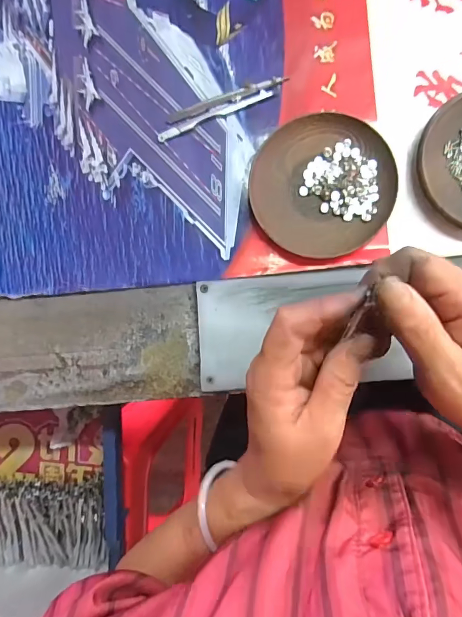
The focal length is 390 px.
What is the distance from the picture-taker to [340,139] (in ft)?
1.069

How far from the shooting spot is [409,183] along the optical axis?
330mm

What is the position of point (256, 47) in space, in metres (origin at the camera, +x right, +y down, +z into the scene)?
(0.022, -0.225, 0.337)

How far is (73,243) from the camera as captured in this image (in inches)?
13.83

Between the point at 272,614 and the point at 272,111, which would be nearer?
the point at 272,614

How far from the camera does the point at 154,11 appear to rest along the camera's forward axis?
343 mm

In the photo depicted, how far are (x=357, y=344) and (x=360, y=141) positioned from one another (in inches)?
7.73

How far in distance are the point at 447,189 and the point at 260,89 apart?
175 mm

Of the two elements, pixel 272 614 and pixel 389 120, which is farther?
pixel 389 120

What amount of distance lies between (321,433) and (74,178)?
0.980 ft

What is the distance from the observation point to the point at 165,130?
342 mm

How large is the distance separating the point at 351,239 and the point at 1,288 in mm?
313

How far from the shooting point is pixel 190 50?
34.0cm

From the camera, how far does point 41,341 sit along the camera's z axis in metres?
0.353

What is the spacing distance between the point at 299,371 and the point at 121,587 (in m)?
0.194

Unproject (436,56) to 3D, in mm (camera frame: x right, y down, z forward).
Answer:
(172, -210, 326)

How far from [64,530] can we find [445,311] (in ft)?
1.752

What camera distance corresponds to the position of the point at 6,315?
1.165ft

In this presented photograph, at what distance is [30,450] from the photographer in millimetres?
537

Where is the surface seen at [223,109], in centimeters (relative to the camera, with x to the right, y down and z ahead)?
(-0.6, -17.1, 33.7)

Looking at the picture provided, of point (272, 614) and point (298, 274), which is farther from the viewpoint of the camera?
point (298, 274)
